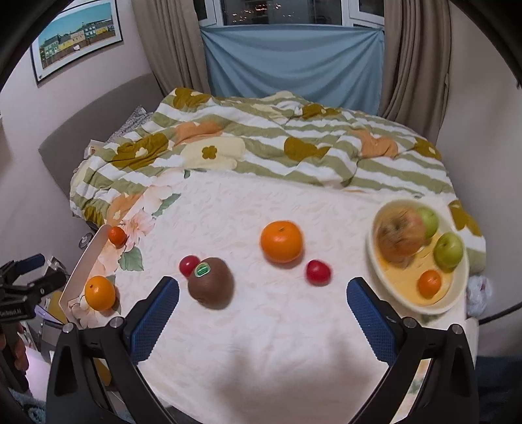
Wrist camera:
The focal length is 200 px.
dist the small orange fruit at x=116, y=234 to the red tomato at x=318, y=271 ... 0.34 m
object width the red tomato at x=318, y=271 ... 0.03 m
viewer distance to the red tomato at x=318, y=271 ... 0.23 m
